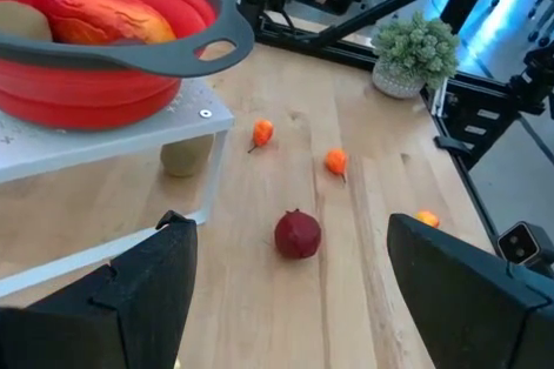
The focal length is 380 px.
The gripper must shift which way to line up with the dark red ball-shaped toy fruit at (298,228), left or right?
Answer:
right
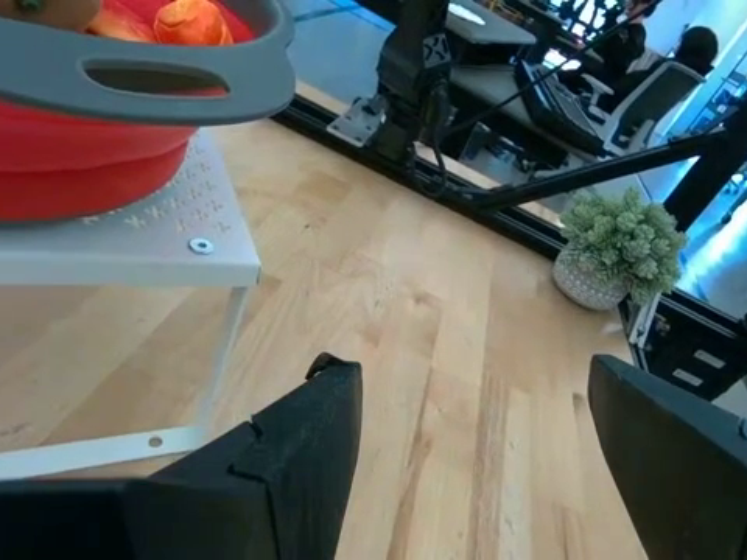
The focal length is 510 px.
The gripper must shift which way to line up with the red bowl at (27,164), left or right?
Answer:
left
